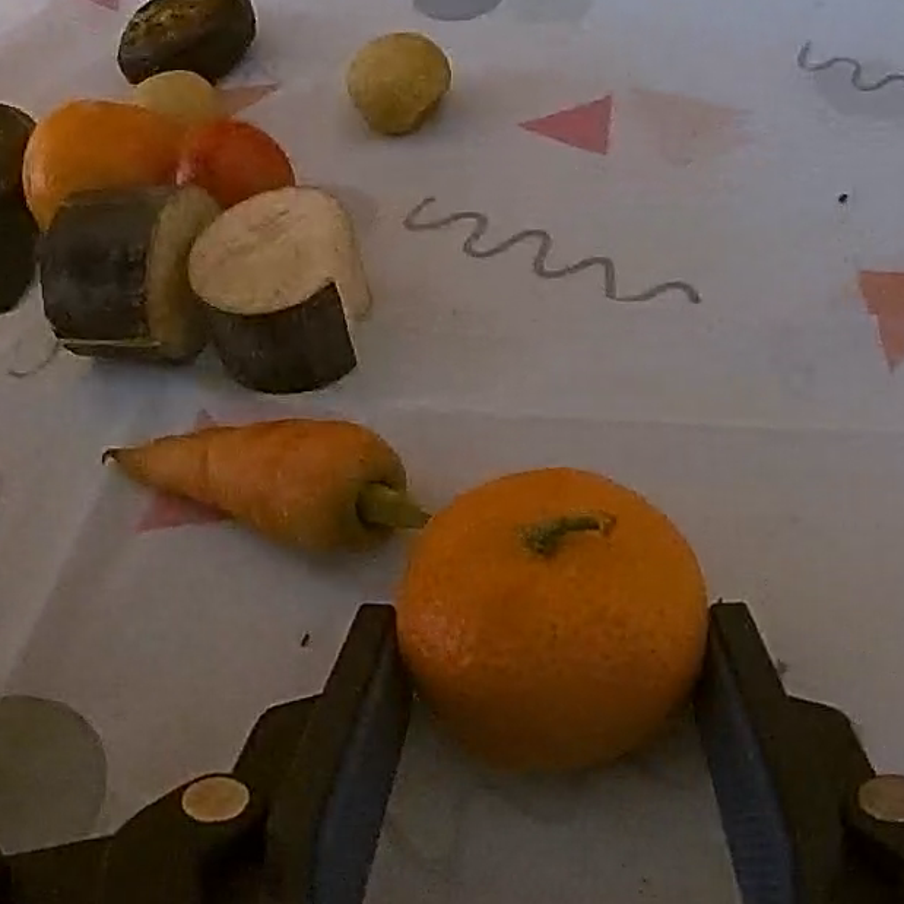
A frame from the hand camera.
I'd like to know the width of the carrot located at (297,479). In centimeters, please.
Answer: 1.8 cm.
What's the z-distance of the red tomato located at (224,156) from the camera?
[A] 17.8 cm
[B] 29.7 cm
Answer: [A] 17.8 cm
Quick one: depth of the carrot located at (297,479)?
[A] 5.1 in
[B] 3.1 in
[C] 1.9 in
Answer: [A] 5.1 in
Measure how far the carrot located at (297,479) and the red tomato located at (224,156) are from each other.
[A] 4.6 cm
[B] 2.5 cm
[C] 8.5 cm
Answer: [C] 8.5 cm
